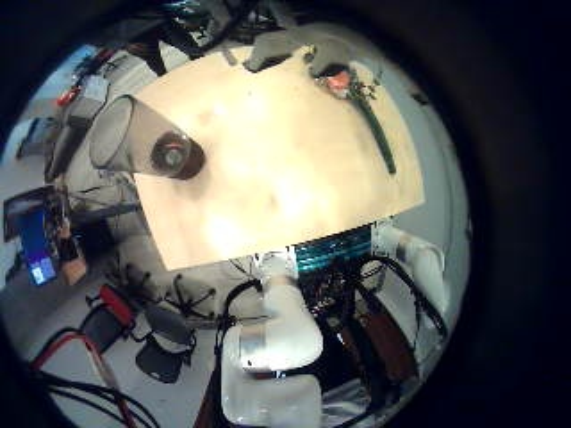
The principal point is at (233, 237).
Note to self: check how much farther the spot at (125, 197) is from the camera than the spot at (259, 170). I need it in cm. A rough figure will do.

86 cm

From the camera, how far is the spot at (141, 284)? I need it in cm. A rough figure will do.

141 cm

Looking at this photo, would you say the spot at (289, 311) is nearer to the camera than the spot at (277, 207)?

Yes

Does the gap between the lens and the spot at (343, 248) exceed 20 cm?

Yes

What is the depth value of the spot at (141, 182)? I need it in cm. A rough figure will do.

39 cm

Straight-line distance, the spot at (141, 284) to the spot at (141, 182)? I need it in cm. A rough figure will do.

152 cm

